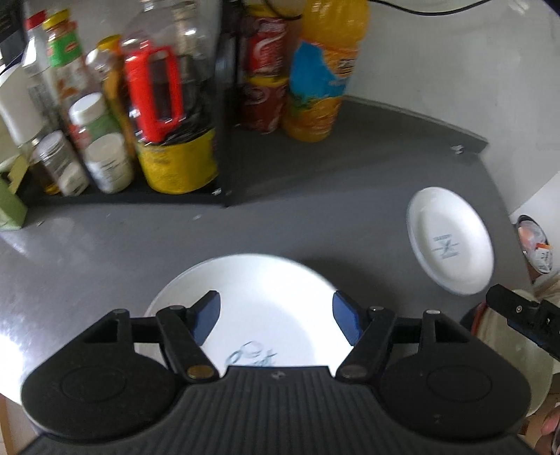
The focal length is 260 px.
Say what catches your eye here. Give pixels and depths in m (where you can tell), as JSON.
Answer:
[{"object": "grey table", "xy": [105, 245], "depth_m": 0.272}, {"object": "black wire rack", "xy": [224, 140]}]

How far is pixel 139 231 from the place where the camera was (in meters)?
0.288

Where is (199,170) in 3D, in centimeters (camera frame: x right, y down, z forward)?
(-8.5, -7.0, 27.1)

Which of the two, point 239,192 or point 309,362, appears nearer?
point 309,362

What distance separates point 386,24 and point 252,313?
44.3 centimetres

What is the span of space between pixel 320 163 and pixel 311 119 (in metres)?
0.069

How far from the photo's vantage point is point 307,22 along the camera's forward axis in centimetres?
23.3

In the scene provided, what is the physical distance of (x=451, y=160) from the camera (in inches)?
17.56

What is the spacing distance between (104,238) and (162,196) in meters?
0.095

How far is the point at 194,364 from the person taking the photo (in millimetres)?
62

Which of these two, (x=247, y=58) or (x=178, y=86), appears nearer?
(x=178, y=86)

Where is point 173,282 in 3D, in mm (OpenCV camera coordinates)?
(-98, 47, 232)

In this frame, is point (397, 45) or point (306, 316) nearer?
point (306, 316)

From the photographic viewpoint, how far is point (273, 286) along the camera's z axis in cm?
26.0

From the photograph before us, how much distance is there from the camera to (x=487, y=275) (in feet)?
0.937

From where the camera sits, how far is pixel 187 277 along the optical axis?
0.783 feet

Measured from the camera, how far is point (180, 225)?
30.0cm

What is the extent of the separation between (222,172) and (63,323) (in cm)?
26.5
